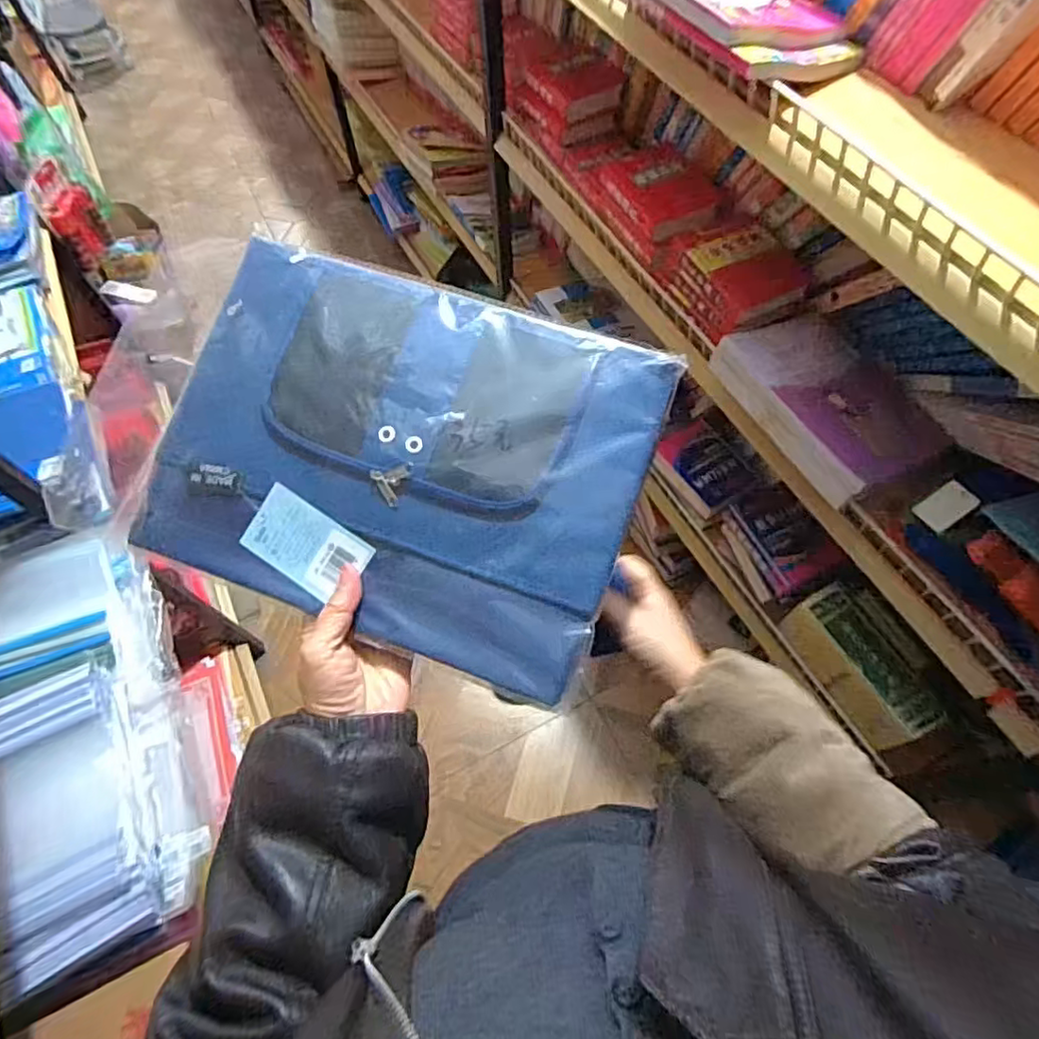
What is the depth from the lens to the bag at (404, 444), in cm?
41.9
